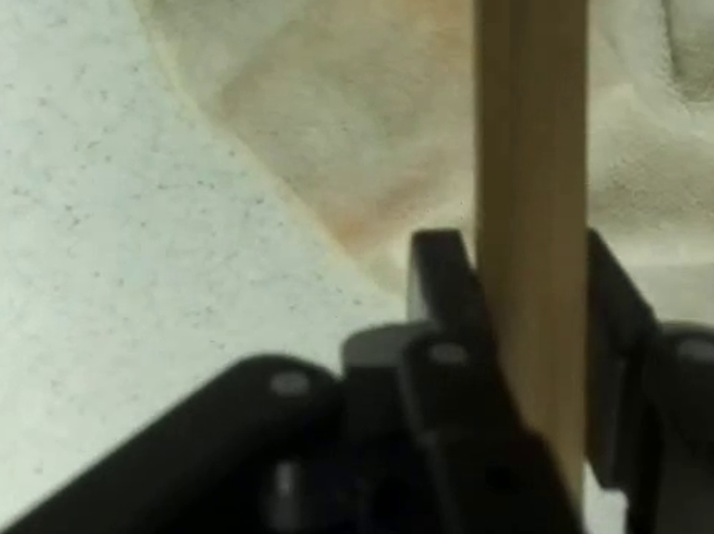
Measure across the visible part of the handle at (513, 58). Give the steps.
True size ~ 1.4 cm
Edge pixels: (474, 58), (586, 58)
Size in the image = 586 - 474 = 112 px
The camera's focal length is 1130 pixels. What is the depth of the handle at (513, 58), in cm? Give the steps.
Distance from the camera = focal length * true size / size in the image = 1130 * 1.4 / 112 = 14.1 cm
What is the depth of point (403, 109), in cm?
31.7
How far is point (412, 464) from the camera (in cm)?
11.2
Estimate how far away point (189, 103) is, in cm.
28.3
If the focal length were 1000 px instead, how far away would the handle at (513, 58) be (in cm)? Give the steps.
Distance from the camera = focal length * true size / size in the image = 1000 * 1.4 / 112 = 12.5 cm
